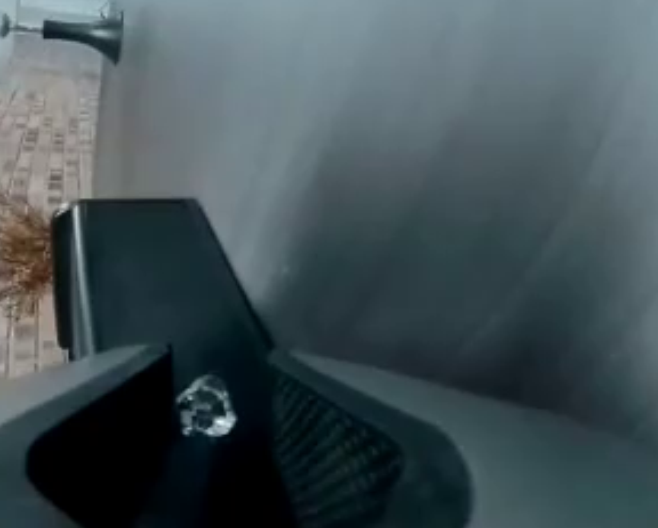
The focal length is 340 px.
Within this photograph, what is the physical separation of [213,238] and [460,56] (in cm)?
13.8

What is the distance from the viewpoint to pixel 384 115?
0.299ft

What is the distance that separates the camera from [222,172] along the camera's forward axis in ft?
0.55

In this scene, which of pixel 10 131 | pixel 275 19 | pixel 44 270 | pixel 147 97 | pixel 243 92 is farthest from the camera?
pixel 10 131

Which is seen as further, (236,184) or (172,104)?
(172,104)

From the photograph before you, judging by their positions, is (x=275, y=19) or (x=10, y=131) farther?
(x=10, y=131)

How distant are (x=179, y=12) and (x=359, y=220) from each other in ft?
0.75

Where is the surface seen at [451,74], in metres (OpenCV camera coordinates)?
(0.031, -0.042, 0.075)

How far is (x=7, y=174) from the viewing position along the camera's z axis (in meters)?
0.80

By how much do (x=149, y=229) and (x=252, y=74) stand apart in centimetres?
9.0

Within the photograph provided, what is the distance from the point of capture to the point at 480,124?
0.241ft

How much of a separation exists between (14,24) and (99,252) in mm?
556

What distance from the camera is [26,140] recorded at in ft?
3.16

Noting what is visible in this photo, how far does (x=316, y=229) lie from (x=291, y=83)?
0.06 meters

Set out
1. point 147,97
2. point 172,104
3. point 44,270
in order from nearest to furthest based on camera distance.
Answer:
point 172,104 → point 147,97 → point 44,270

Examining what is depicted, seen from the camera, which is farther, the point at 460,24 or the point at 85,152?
the point at 85,152

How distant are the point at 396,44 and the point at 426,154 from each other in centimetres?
3.1

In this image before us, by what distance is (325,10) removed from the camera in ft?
0.32

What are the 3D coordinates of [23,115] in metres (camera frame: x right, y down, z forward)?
(-1.384, -0.649, 1.065)

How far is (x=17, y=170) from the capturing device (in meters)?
0.84

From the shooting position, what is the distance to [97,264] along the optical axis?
0.12 metres

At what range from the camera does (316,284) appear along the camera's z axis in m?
0.12

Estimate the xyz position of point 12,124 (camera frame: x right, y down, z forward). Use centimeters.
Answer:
(-134.6, -56.3, 98.1)
